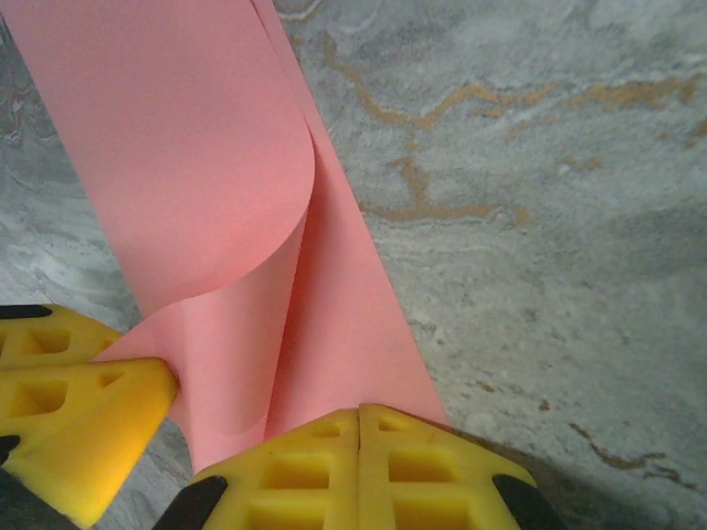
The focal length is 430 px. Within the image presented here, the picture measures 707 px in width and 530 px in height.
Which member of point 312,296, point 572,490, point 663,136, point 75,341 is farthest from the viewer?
point 75,341

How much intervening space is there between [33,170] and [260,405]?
0.440 ft

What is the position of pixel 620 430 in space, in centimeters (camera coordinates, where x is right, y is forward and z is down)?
(3.9, 6.3, 2.4)

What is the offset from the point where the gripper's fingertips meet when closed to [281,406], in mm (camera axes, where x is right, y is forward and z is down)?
(-20, 17, 1)

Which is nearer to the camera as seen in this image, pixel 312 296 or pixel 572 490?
pixel 572 490

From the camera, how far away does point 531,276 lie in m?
0.064

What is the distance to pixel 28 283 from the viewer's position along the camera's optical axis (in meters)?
0.211

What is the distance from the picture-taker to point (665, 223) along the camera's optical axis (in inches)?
2.04

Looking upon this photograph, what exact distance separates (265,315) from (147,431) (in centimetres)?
5.4

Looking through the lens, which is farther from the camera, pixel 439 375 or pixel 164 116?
pixel 164 116

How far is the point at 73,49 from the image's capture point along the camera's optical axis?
119 millimetres

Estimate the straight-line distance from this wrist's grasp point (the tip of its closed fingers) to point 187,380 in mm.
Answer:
48

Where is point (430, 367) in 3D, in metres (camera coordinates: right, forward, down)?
(0.014, 0.080, 0.019)

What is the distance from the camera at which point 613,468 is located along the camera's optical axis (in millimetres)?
65

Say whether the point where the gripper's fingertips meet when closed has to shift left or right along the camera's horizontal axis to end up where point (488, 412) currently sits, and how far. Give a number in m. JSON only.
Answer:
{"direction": "right", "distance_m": 0.022}

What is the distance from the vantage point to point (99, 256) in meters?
0.151

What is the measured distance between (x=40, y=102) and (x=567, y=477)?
0.181 m

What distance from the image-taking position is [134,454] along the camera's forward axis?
11.2 cm

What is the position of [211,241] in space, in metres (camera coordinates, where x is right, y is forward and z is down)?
(-0.036, 0.107, -0.006)

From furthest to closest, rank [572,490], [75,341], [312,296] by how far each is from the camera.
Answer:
[75,341] > [312,296] > [572,490]

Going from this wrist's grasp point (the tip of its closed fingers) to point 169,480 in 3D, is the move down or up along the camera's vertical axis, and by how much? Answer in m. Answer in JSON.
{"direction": "down", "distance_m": 0.054}

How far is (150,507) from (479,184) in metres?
0.221

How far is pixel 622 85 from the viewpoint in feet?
0.165

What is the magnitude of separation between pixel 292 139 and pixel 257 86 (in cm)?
1.3

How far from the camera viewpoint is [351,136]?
0.075m

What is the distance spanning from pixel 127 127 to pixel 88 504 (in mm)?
95
